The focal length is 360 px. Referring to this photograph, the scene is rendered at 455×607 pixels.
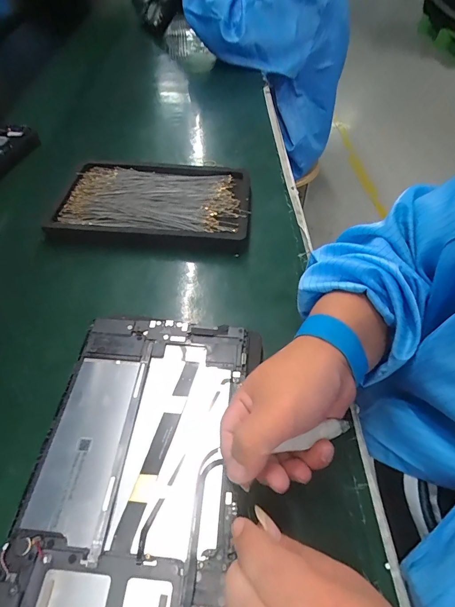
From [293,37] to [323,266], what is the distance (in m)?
0.78

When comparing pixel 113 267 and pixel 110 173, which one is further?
pixel 110 173

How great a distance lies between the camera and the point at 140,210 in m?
0.44

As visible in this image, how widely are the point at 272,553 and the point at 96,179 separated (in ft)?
1.53

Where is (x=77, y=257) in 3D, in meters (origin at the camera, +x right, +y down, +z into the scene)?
(-0.173, -0.054, 0.413)

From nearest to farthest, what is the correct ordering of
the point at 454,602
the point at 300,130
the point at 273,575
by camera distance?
the point at 273,575 → the point at 454,602 → the point at 300,130

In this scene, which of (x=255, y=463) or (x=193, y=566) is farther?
(x=193, y=566)

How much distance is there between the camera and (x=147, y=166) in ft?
1.66

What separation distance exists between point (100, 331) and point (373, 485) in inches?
10.34

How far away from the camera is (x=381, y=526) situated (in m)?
0.25

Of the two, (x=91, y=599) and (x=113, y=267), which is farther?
(x=113, y=267)

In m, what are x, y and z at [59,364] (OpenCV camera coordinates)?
(-0.155, 0.057, 0.329)

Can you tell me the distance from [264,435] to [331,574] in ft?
0.23

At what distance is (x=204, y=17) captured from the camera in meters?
0.77

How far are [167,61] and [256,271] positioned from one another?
0.72 metres

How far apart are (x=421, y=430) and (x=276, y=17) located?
87.9 centimetres

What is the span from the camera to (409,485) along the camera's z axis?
0.24 meters

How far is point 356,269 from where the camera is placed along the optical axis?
0.25m

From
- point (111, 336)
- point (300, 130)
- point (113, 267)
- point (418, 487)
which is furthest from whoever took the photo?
point (300, 130)

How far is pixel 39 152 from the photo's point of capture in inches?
23.91

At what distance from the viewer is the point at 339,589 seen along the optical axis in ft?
0.53

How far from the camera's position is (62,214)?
44.7cm

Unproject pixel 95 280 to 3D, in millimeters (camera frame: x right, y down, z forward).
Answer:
(-153, -27, 412)
